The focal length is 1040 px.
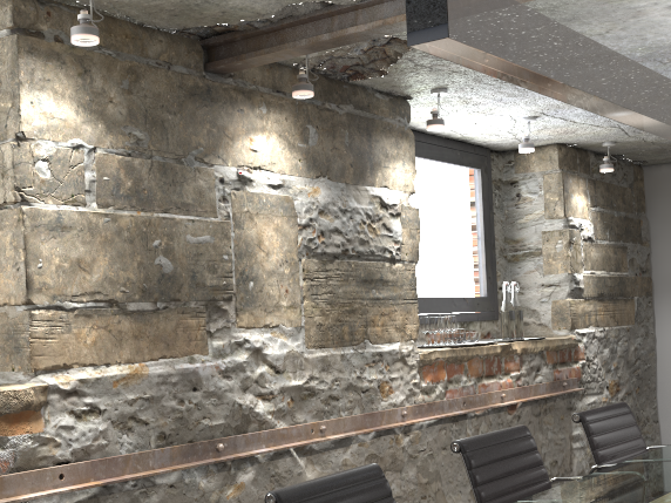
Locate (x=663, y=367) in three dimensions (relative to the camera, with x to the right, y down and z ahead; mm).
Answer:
(2140, 760, 6827)

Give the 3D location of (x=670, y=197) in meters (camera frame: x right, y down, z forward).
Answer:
(2.18, -0.35, 6.84)

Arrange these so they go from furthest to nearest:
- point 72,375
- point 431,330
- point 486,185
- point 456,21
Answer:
point 486,185, point 431,330, point 72,375, point 456,21

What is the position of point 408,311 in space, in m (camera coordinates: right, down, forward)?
(0.31, 0.25, 4.37)

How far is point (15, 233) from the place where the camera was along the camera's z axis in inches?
110

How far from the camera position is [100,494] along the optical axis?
2910mm

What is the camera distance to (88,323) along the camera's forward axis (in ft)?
9.67

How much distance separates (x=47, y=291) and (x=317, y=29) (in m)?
1.16

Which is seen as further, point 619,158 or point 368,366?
point 619,158

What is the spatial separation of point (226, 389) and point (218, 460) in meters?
0.25

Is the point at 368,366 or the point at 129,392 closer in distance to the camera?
the point at 129,392

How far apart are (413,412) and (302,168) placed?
1153 millimetres

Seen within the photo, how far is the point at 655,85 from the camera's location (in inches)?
93.9

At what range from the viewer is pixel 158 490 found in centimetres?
310

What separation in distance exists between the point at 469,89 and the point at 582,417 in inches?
56.9

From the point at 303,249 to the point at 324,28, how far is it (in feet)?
2.93

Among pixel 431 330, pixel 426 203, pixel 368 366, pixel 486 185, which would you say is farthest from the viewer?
pixel 486 185

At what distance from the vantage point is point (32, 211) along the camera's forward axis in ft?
9.21

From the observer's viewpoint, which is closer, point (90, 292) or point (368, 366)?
point (90, 292)

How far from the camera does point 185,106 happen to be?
335 cm

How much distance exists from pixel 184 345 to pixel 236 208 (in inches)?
20.9

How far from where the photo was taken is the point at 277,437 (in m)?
3.54

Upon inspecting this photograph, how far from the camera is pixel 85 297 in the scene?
2.94 m
